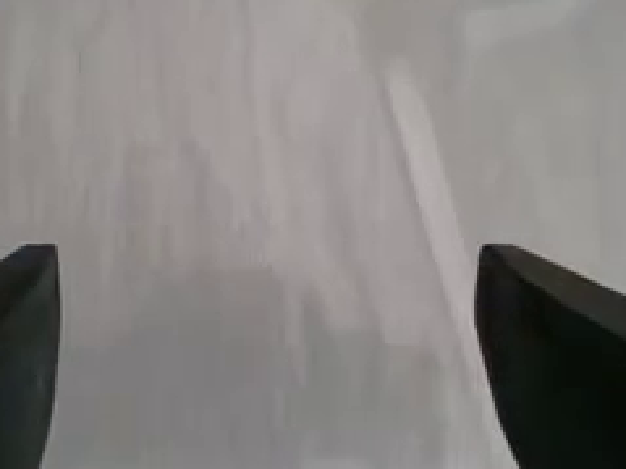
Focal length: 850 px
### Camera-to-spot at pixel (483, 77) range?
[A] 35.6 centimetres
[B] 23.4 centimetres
B

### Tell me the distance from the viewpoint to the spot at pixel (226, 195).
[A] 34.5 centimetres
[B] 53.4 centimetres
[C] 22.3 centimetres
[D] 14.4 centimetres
C

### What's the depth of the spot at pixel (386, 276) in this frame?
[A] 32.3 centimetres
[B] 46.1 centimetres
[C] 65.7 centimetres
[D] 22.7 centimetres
D

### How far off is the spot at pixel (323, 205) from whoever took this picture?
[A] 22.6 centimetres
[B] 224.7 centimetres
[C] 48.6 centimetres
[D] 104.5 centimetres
A

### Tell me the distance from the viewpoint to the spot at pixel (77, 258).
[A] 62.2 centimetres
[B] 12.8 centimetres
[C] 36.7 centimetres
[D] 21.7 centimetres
D

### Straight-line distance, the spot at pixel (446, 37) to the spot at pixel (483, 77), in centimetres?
1.4 centimetres

